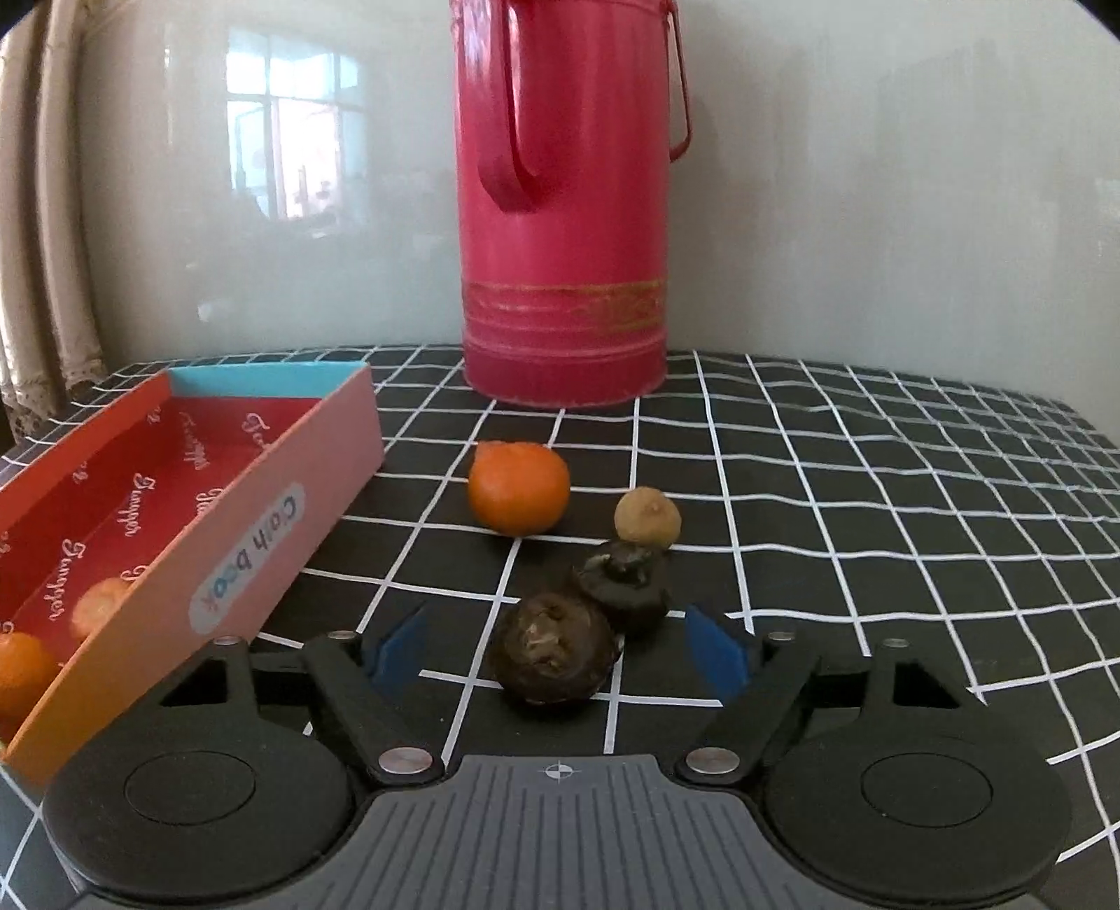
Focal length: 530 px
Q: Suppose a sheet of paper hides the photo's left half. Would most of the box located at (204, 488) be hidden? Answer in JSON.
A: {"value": "yes"}
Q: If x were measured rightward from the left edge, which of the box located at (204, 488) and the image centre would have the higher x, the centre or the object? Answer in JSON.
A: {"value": "the centre"}
